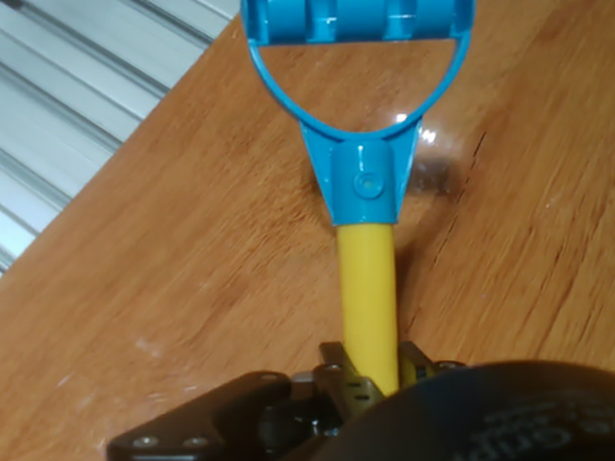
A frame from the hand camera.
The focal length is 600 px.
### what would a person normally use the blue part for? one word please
gripping

### Is the spot at [180, 244] less than 760 mm from the camera?
Yes

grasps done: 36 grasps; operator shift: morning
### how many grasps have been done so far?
36 grasps

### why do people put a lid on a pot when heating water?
it traps the heat so the water boils faster.

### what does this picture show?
a black gripper is holding a yellow shaft with a blue d-shaped handle over a brown wood-grain surface.

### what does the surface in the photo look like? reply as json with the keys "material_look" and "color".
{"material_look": "wood grain", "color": "brown"}

